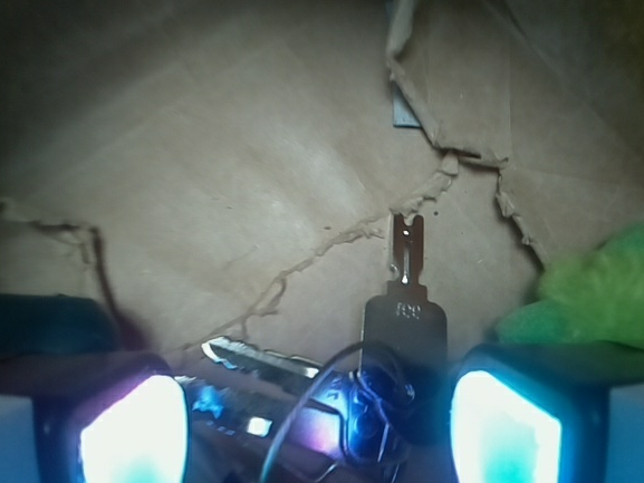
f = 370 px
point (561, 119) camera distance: 11.6 cm
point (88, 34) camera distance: 9.2 cm
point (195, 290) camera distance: 9.2 cm
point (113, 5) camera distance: 9.2 cm
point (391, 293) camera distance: 9.7 cm
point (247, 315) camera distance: 9.2 cm
